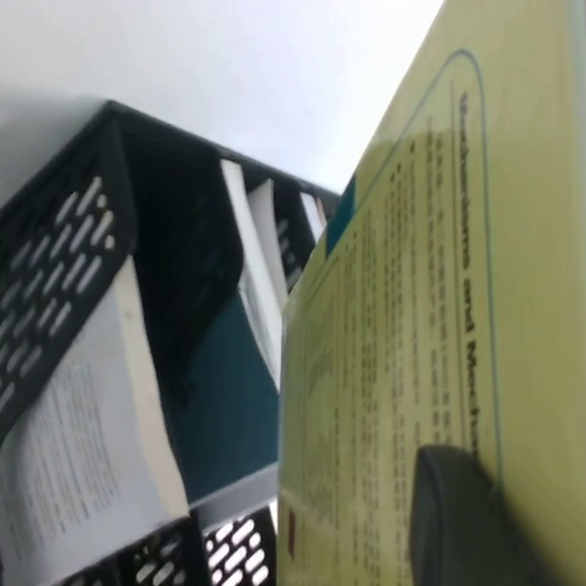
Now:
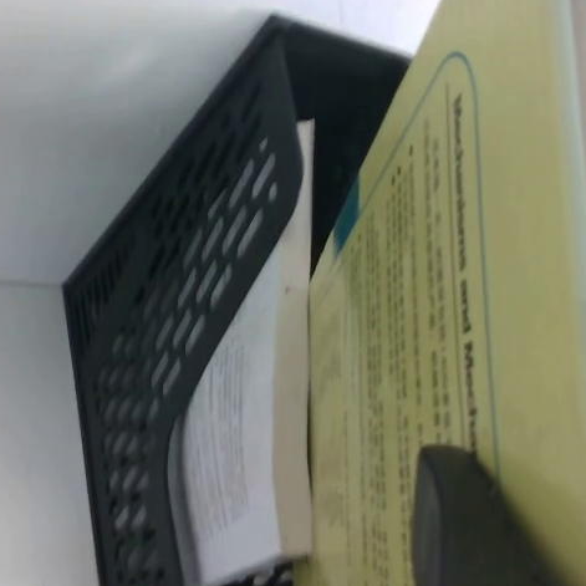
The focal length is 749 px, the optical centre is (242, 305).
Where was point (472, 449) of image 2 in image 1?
on the gripper
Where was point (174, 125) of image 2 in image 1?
[18, 178]
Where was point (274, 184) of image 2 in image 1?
[110, 236]
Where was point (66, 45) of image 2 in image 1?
out of view
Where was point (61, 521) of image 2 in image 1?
out of view
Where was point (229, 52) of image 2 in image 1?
[72, 126]
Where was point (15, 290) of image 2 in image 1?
out of view
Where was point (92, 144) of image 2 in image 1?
out of view
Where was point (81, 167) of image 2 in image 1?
out of view
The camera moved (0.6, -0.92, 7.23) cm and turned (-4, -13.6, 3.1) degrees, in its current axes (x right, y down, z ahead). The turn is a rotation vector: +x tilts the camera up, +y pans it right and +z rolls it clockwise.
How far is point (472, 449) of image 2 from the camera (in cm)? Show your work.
In image 1: it moves with the camera, so can't triangulate
Estimated depth: about 10.6 cm
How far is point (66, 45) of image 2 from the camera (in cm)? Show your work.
In image 1: out of view, so can't triangulate
Estimated depth: about 32.7 cm
